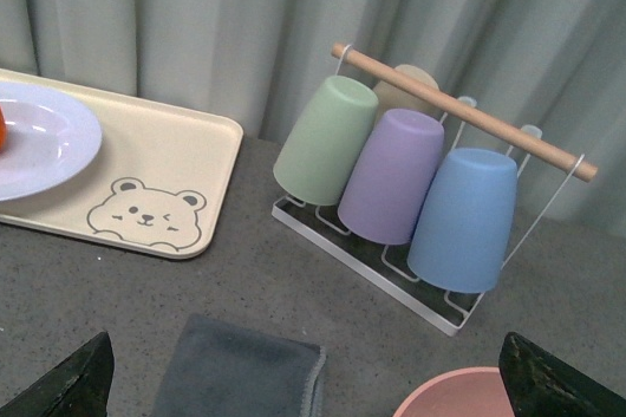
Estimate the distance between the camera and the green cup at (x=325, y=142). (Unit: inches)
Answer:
16.7 in
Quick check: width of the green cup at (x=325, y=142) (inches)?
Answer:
2.6 in
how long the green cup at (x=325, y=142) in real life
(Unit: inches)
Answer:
4.8 in
